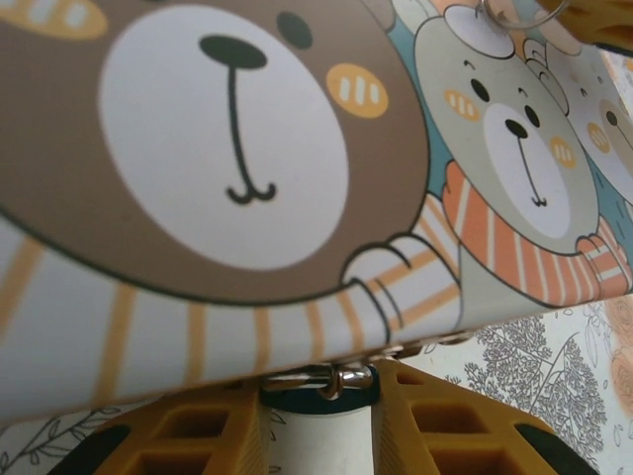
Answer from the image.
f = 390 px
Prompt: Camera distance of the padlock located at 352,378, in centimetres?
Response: about 8.2 cm

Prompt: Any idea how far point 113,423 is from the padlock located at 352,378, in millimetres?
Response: about 45 mm

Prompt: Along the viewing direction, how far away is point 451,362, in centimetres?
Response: about 13.8 cm

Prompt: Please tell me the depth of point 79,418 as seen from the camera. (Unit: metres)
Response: about 0.080 m

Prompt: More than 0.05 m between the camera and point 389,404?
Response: yes

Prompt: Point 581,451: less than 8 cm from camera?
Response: no

